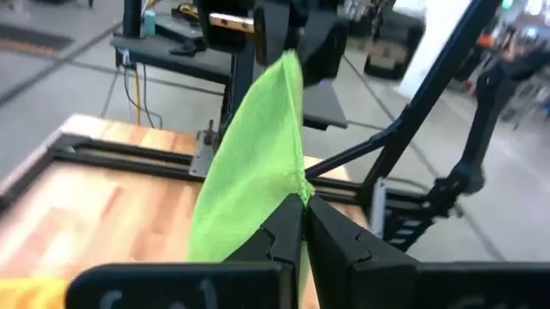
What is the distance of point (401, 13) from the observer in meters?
0.206

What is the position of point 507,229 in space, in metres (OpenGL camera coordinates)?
(1.896, -0.597, -2.266)

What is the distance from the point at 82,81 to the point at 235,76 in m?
2.448

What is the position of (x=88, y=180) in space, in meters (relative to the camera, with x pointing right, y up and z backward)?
(-0.387, -0.048, -0.565)

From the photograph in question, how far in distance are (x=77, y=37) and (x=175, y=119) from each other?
1.776 meters

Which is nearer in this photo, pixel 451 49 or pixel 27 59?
pixel 451 49

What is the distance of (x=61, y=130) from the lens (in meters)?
0.637

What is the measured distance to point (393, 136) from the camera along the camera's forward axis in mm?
602

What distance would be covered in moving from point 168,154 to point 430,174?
2.667 meters

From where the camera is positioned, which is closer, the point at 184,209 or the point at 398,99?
the point at 184,209

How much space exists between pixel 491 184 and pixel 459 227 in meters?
1.008

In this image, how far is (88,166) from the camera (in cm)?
59.5

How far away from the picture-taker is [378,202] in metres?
0.671

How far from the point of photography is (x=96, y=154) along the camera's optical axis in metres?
0.617

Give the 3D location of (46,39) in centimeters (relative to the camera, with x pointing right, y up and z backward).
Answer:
(-229.1, 117.7, -273.8)

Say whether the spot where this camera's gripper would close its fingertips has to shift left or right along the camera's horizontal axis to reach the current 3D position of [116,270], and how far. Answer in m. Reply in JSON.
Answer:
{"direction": "left", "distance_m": 0.030}

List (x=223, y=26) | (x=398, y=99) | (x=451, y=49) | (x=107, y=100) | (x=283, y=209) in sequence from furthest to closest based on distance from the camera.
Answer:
(x=398, y=99) → (x=107, y=100) → (x=451, y=49) → (x=223, y=26) → (x=283, y=209)

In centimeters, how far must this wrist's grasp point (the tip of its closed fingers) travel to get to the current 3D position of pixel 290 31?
14.0

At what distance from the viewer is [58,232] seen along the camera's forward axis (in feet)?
1.530

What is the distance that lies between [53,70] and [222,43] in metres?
2.881

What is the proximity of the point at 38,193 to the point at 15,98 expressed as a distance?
2.103 meters

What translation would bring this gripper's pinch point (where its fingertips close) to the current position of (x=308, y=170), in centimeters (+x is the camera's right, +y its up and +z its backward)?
(6.3, -1.2, -54.9)

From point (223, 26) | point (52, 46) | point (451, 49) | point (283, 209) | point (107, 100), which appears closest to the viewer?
point (283, 209)

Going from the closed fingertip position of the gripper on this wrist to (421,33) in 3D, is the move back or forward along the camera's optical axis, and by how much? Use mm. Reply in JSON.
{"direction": "forward", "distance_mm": 99}

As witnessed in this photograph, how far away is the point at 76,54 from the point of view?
8.774 ft

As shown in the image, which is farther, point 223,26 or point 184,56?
point 184,56

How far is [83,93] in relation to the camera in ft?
7.300
